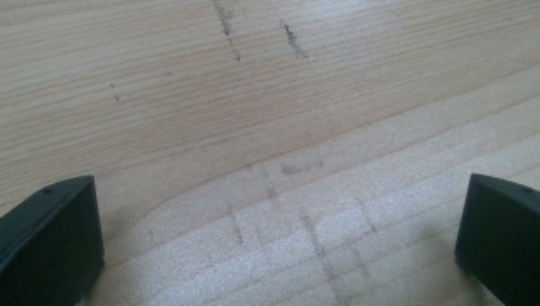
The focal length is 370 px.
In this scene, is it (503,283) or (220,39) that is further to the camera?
(220,39)

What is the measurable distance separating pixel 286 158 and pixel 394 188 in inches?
1.27

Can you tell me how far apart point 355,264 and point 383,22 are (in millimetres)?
90

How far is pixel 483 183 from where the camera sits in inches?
3.17

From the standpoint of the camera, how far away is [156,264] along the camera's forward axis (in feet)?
0.305

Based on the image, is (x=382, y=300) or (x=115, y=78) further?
(x=115, y=78)

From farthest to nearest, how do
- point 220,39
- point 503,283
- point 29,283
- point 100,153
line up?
point 220,39, point 100,153, point 503,283, point 29,283

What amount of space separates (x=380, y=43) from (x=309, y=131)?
0.151 feet

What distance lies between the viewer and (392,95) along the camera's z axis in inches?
4.88

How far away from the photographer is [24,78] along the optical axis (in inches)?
4.66

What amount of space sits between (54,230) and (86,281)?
18 millimetres

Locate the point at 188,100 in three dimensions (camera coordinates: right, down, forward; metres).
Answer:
(-0.027, -0.017, 0.118)

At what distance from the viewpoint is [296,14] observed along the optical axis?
13.9 cm

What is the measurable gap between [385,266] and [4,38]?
148 mm

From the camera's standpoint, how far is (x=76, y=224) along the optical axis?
71mm

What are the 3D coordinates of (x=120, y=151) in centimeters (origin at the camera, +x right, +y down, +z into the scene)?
(-4.5, -0.1, 10.8)

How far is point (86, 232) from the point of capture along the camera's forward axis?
75mm

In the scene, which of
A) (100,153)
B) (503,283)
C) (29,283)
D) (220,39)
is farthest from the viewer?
(220,39)

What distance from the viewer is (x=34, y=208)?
0.214 ft

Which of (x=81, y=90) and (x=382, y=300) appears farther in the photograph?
(x=81, y=90)

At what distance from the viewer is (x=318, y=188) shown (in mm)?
107

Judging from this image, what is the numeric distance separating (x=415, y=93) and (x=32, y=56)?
132 mm

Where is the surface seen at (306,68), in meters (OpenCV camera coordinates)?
(0.012, -0.029, 0.127)
